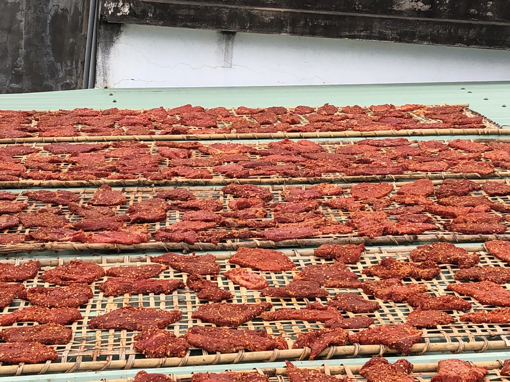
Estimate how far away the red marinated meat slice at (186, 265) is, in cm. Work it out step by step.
Edges: (152, 260), (217, 262)
Actual size ≈ 21.3 cm
Apparent size = √((217 − 152)² + (262 − 260)²) = 65 px
Focal length ≈ 860 px
Depth = focal length × actual size / apparent size = 860 × 21.3 / 65 = 281.8 cm
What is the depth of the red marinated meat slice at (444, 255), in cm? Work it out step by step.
Edges: (410, 252), (479, 261)
Actual size ≈ 23.1 cm
Apparent size = √((479 − 410)² + (261 − 252)²) = 70 px
Depth = focal length × actual size / apparent size = 860 × 23.1 / 70 = 283.8 cm
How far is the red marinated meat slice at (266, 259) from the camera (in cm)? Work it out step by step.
Edges: (230, 257), (295, 266)
Actual size ≈ 21.8 cm
Apparent size = √((295 − 230)² + (266 − 257)²) = 66 px
Depth = focal length × actual size / apparent size = 860 × 21.8 / 66 = 284.1 cm
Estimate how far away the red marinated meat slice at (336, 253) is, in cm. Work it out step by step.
Edges: (313, 251), (363, 251)
Actual size ≈ 16.7 cm
Apparent size = 363 − 313 = 50 px
Depth = focal length × actual size / apparent size = 860 × 16.7 / 50 = 287.2 cm
